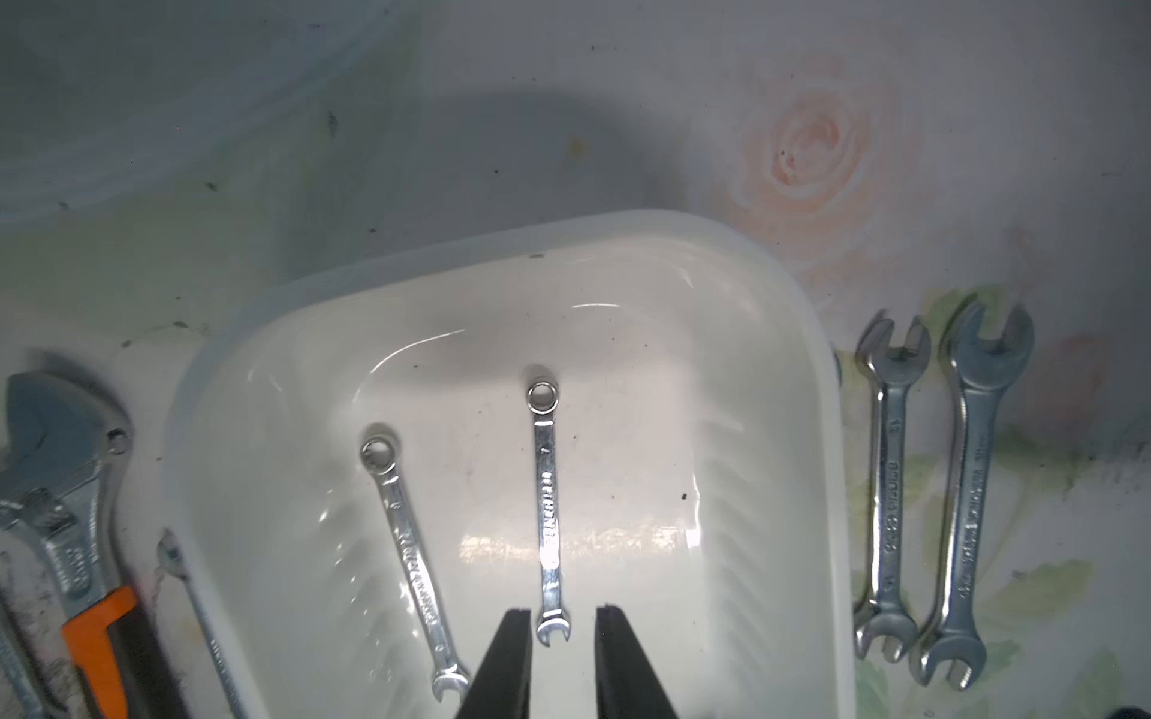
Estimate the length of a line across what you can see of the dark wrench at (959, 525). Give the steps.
True size ~ 14.7 cm
Endpoints: (938, 666), (987, 340)
Size in the image = sqrt((987 - 938)**2 + (666 - 340)**2) = 330 px
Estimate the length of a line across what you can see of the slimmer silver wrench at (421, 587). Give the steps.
True size ~ 11.3 cm
Endpoints: (375, 435), (453, 689)
Size in the image = sqrt((453 - 375)**2 + (689 - 435)**2) = 266 px
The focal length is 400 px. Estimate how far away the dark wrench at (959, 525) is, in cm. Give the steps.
Depth = focal length * true size / size in the image = 400 * 14.7 / 330 = 17.8 cm
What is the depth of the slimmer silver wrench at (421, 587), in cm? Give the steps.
Depth = focal length * true size / size in the image = 400 * 11.3 / 266 = 17.0 cm
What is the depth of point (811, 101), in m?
0.145
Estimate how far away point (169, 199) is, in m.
0.140
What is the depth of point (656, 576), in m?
0.177
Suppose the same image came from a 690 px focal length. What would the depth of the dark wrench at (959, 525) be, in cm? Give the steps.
Depth = focal length * true size / size in the image = 690 * 14.7 / 330 = 30.7 cm
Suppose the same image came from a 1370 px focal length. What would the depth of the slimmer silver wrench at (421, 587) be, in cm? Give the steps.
Depth = focal length * true size / size in the image = 1370 * 11.3 / 266 = 58.2 cm
